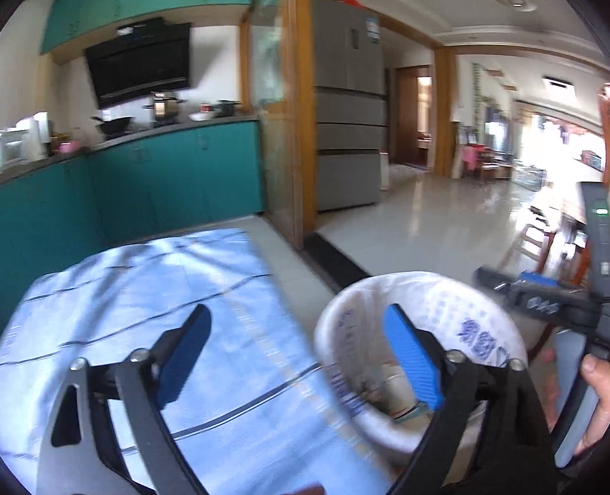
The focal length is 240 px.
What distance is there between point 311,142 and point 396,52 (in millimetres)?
4062

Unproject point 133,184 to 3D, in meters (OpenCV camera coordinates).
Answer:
(-1.194, -0.438, 1.334)

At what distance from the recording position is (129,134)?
118.6cm

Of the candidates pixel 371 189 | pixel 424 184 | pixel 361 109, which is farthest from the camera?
pixel 424 184

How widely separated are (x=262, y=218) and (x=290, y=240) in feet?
1.679

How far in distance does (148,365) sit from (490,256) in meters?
1.851

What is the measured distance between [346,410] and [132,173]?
178.7 centimetres

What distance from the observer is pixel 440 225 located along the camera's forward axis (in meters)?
1.794

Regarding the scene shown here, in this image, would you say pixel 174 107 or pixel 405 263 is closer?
pixel 405 263

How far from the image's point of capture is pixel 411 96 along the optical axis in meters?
3.929

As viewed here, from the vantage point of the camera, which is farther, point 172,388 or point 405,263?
point 405,263

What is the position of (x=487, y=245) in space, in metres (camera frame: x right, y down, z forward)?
(1.415, -0.010, 1.485)

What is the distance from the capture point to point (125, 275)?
1.111ft

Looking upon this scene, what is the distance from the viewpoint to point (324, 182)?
181.6 centimetres

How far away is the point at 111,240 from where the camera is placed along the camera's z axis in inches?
54.92

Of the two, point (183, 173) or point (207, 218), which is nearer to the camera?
point (183, 173)

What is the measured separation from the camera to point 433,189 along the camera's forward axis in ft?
9.207

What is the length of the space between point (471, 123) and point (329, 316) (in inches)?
201.07

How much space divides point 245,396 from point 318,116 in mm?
1771

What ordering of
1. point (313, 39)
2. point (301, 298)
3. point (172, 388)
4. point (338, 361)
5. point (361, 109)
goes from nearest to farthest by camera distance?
point (172, 388), point (338, 361), point (301, 298), point (313, 39), point (361, 109)

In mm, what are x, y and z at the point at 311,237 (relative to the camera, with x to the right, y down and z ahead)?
(44, -66, 1571)

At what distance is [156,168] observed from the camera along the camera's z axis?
1.376m

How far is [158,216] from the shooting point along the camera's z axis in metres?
1.522
